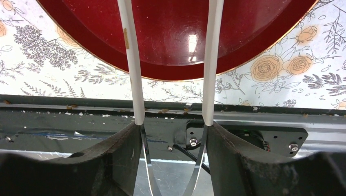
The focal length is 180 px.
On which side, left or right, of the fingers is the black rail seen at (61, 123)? Left for the black rail seen at (61, 123).
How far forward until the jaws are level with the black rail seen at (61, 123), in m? 0.101 m.
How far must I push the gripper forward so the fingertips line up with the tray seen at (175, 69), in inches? 4.0 in from the fingertips.
